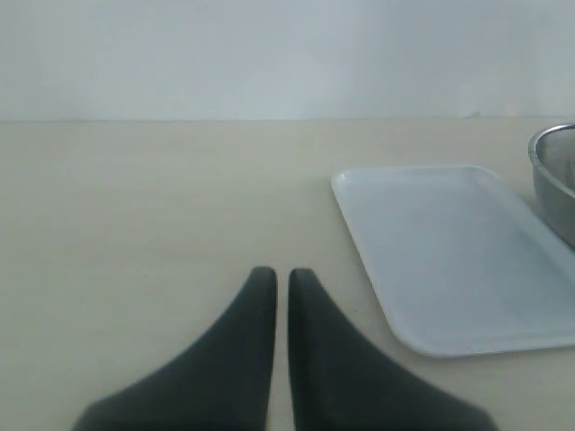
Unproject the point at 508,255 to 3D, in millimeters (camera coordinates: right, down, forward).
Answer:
(200, 36, 422)

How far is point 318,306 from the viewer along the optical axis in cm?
9.5

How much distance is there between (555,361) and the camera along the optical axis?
32.8 centimetres

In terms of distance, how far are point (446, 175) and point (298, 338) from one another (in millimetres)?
493

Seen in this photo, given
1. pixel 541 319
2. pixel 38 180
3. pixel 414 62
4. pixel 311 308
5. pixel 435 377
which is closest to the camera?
pixel 311 308

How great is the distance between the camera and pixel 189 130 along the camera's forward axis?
2.085ft

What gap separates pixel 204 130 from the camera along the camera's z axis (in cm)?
64.0

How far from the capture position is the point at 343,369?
0.071m

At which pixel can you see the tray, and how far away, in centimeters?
[459, 243], 43.4 centimeters

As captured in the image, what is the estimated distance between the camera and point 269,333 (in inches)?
3.46

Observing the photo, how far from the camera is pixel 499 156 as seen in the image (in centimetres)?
59.4

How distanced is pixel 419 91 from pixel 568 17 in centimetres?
21.6

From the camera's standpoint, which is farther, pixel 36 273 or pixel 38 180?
pixel 38 180

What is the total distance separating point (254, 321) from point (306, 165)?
18.84 inches

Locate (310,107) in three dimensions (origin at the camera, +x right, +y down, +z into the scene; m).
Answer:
(0.034, -0.159, 0.671)

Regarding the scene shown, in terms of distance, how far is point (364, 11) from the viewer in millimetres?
599

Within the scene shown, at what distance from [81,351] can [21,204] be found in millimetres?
221

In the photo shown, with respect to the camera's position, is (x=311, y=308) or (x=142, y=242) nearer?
(x=311, y=308)
